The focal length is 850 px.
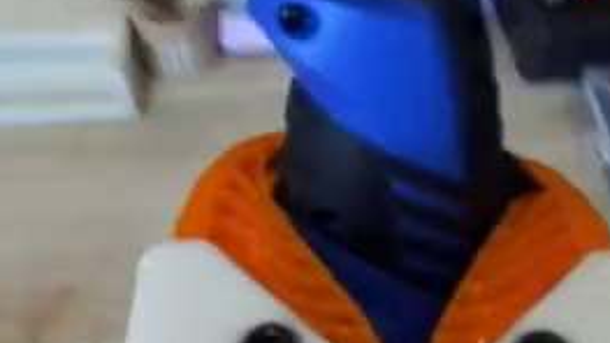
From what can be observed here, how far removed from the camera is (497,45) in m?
0.704

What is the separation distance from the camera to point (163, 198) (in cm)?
62.1

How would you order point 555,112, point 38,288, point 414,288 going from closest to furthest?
point 414,288 < point 38,288 < point 555,112

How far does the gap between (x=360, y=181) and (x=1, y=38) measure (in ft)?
1.724

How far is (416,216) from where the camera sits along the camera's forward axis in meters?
0.176

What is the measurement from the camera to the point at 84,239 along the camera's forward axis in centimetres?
60.2

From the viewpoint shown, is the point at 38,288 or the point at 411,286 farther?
the point at 38,288

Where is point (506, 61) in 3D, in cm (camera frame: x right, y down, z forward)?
(16.8, -9.2, 69.2)

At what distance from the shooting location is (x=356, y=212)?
0.176 metres

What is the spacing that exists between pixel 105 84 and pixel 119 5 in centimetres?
7.7

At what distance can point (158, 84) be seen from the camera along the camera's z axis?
0.670m

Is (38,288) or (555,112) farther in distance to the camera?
(555,112)

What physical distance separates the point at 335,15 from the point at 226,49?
495mm

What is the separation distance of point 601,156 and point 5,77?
430 mm

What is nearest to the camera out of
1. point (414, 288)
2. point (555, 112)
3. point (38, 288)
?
point (414, 288)

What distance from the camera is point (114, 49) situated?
0.630m

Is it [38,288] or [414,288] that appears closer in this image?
[414,288]

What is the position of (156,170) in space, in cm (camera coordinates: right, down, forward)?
(-10.7, -0.1, 63.4)

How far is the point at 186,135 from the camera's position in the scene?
0.652 meters

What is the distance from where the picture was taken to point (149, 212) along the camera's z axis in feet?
2.017

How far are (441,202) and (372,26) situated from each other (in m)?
0.039

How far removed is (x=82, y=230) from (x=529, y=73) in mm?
351

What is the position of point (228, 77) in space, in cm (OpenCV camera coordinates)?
(-6.0, -7.5, 68.2)
